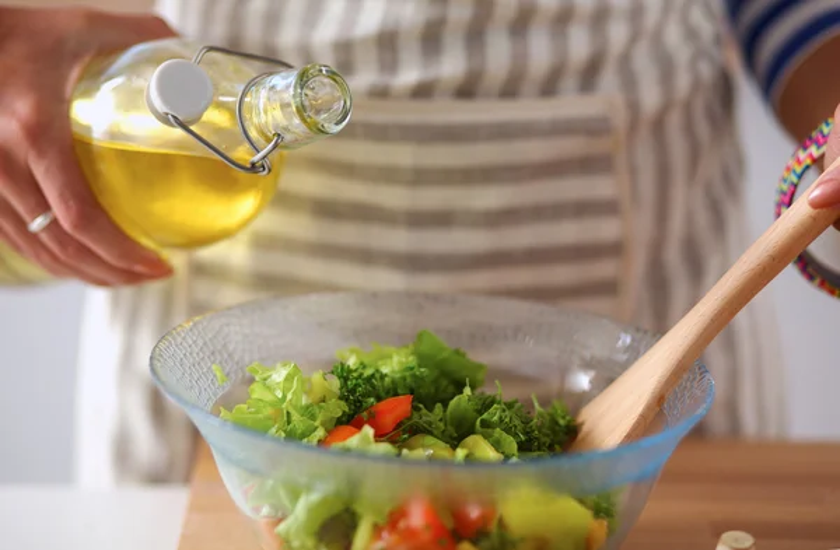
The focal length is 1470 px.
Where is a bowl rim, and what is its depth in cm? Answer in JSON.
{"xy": [436, 463], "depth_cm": 55.8}
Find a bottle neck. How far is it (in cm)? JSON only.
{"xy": [297, 105], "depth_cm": 62.6}
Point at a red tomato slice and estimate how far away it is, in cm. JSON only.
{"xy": [385, 414], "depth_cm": 64.5}
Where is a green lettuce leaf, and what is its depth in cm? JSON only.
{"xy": [287, 403], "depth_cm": 64.1}
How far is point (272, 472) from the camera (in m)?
0.60
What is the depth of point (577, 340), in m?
0.76
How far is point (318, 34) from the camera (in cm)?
85.8
